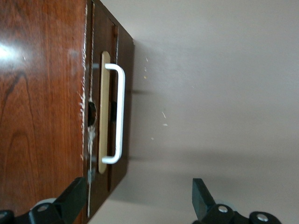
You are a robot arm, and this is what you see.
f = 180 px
- pointing at the handle at pixel (119, 112): required horizontal and vertical move
Report lengths in centimeters.
- The end effector points straight at the handle at pixel (119, 112) after shifting 4 cm to the left and 5 cm up.
- After a 8.6 cm push forward along its pointing axis, is the end effector still shy of the handle at pixel (119, 112)? Reply YES or NO.
- YES
